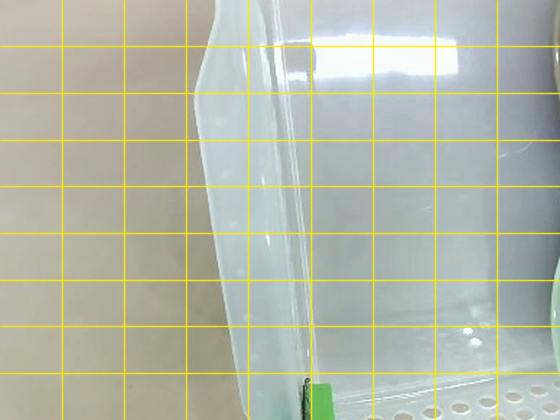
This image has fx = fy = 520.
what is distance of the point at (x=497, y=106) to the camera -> ~7.4 inches
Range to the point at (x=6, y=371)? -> ~8.3 inches
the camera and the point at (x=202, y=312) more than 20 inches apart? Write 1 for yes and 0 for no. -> 0
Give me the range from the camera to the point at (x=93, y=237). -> ~7.7 inches
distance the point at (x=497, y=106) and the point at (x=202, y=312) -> ~5.6 inches
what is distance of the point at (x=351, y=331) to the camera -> ~8.4 inches
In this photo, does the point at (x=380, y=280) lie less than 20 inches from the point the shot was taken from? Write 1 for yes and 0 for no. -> 1
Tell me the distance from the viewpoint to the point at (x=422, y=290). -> ~8.1 inches
